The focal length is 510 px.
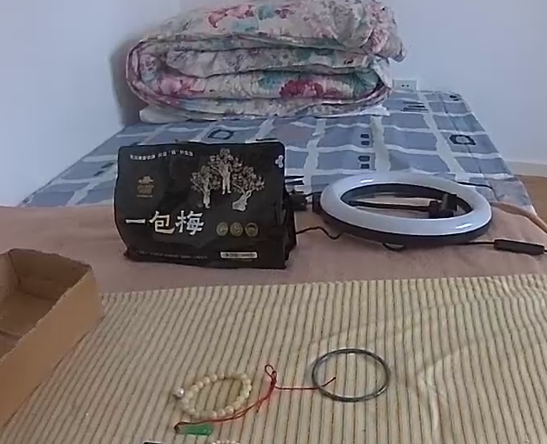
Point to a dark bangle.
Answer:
(349,376)

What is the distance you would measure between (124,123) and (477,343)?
1263 mm

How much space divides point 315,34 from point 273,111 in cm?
24.3

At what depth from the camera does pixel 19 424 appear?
0.42m

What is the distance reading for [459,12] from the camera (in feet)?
5.24

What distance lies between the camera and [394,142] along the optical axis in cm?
113.7

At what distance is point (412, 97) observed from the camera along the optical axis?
63.19 inches

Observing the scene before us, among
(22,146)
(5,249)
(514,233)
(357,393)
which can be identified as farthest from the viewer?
(22,146)

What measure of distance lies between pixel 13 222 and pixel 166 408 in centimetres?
57.1

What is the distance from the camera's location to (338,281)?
0.60 m

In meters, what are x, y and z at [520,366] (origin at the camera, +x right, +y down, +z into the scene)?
(0.230, 0.133, 0.427)

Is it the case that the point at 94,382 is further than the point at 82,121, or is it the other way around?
the point at 82,121

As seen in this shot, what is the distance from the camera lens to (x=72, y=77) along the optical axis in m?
1.18

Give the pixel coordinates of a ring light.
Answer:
(406, 210)

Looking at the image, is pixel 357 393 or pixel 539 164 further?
pixel 539 164

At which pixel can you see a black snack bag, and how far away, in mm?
(206,218), 642 mm

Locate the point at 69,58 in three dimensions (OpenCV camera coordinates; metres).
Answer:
(-0.513, -0.407, 1.154)

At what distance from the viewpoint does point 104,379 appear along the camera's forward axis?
0.47 metres

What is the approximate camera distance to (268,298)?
0.57m

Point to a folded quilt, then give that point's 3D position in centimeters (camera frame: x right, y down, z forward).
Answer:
(268, 58), at (-2.6, -43.5, 132.7)

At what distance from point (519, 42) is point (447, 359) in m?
1.54
